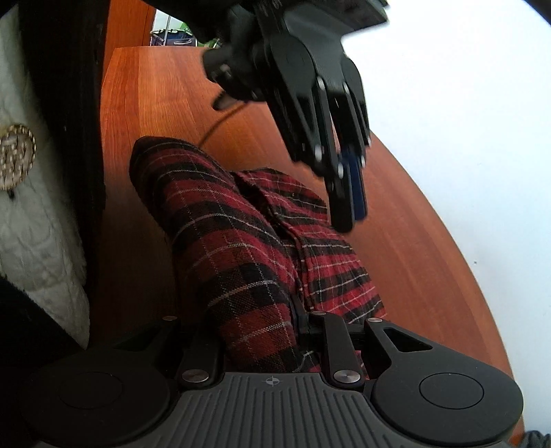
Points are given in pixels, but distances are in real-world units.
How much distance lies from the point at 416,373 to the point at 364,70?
3.188ft

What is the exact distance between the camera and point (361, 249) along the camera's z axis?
33.0cm

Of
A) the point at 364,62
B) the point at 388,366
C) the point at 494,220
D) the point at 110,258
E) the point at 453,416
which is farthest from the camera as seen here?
the point at 364,62

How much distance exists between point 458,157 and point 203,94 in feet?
2.13

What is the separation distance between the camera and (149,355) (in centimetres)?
6.1

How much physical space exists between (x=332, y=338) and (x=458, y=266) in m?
0.49

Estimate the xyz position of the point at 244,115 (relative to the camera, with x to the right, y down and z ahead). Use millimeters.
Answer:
(-53, -219, 409)

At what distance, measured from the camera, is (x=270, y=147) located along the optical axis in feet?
1.24

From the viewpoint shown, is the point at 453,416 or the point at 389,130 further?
the point at 389,130

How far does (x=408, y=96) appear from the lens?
620 millimetres

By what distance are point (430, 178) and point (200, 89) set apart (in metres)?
0.64

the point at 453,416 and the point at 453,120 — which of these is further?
the point at 453,120

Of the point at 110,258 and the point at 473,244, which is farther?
the point at 473,244

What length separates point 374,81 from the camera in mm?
707

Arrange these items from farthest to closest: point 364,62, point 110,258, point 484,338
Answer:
point 364,62 > point 484,338 > point 110,258

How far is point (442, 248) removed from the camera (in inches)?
16.74

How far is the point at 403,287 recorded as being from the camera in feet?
1.05

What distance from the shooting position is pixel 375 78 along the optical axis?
0.70 meters

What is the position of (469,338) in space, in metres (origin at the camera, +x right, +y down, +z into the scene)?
(0.333, 0.167, 0.320)

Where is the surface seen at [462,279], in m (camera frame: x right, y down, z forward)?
(0.366, 0.075, 0.400)

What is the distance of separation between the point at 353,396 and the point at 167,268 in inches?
8.14

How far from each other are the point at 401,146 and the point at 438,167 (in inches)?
5.64

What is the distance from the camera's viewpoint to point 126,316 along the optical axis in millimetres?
182
